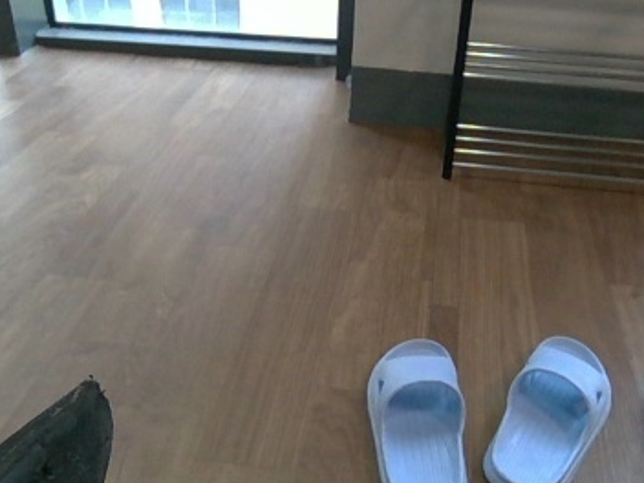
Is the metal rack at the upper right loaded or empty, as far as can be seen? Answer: The visible part of the rack is empty.
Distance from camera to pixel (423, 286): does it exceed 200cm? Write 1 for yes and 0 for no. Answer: 0
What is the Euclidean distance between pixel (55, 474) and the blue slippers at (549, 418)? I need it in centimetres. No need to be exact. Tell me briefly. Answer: Best guess: 75cm.
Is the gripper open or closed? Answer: Can't tell; only one dark finger shows
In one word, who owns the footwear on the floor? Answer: Unknown
